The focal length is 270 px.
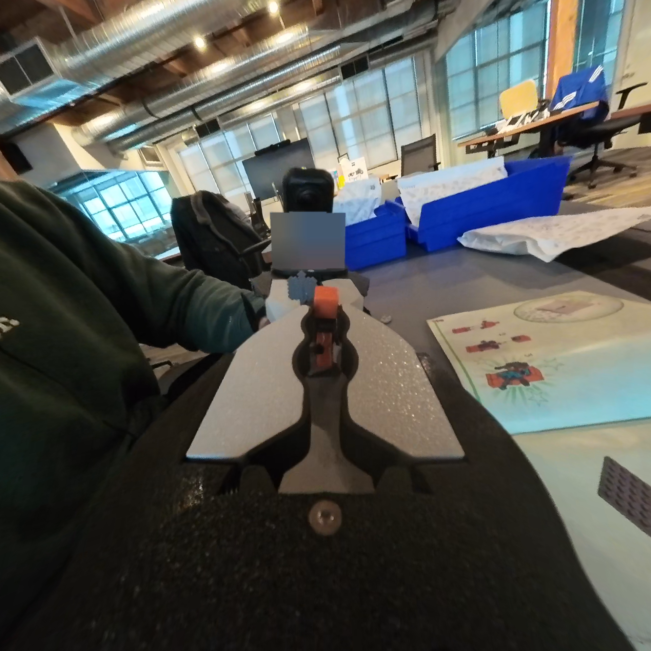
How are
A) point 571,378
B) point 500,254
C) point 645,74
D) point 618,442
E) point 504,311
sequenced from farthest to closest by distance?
point 645,74 → point 500,254 → point 504,311 → point 571,378 → point 618,442

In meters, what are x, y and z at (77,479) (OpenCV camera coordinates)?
(-0.218, 0.135, 0.240)

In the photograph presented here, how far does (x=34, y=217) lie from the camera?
0.31 metres

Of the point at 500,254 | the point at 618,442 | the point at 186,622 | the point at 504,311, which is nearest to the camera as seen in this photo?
the point at 186,622

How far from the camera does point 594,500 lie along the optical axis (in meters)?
0.15

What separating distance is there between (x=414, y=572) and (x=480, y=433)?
0.04 meters

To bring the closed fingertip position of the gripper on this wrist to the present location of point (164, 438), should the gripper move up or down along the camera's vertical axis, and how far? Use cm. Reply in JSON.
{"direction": "down", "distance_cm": 3.6}

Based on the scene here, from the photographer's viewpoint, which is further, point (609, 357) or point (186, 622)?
point (609, 357)

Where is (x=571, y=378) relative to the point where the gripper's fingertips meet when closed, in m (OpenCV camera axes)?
(0.180, 0.047, 0.056)

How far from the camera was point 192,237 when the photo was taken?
1241mm

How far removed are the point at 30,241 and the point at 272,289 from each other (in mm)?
291

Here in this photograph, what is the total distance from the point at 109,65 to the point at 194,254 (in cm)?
343.2

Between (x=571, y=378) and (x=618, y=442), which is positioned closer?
(x=618, y=442)

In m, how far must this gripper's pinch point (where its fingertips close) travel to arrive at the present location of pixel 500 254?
0.47

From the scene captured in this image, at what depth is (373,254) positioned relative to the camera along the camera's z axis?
604 millimetres

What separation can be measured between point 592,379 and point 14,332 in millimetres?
462

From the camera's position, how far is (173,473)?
0.06 metres

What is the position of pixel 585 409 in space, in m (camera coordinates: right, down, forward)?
(0.181, 0.058, 0.190)

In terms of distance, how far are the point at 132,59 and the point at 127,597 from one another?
15.198 feet

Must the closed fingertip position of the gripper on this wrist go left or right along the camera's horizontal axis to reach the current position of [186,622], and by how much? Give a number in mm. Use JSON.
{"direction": "left", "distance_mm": 20}

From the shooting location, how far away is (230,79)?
4.25 meters

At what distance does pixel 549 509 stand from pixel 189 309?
42.1 centimetres

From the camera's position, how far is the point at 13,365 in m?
0.23

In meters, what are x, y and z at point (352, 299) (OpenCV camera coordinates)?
(0.019, -0.018, 0.191)

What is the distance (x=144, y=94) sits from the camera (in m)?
4.31

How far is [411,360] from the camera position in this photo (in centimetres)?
9.2

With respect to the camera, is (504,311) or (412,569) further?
(504,311)
